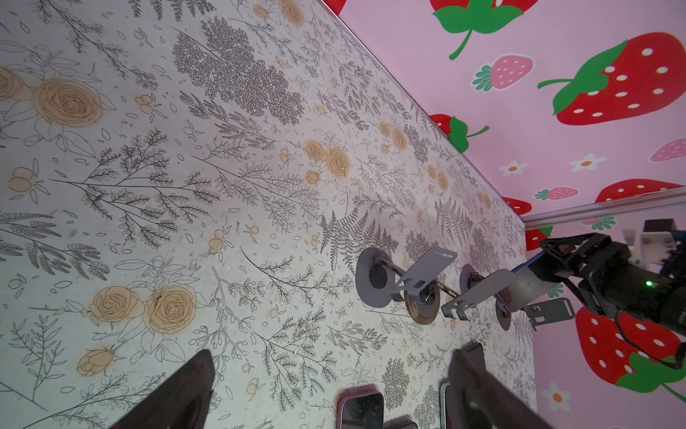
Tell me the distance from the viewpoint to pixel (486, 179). 72.2 centimeters
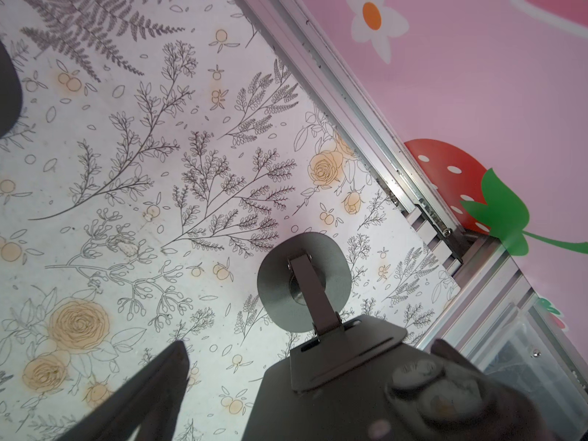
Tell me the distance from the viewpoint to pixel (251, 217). 20.9 centimeters
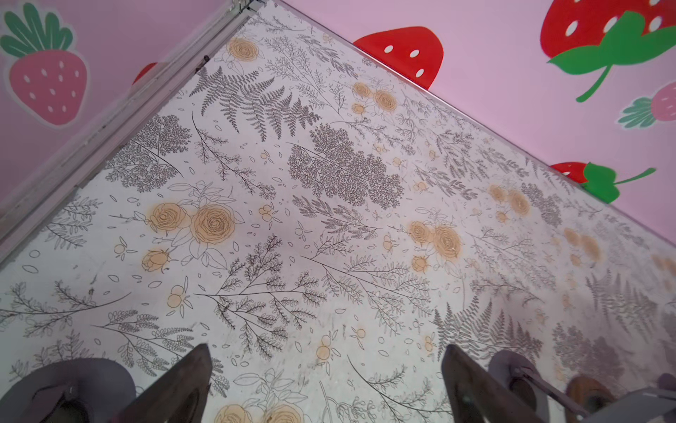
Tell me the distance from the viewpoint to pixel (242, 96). 29.9 centimeters
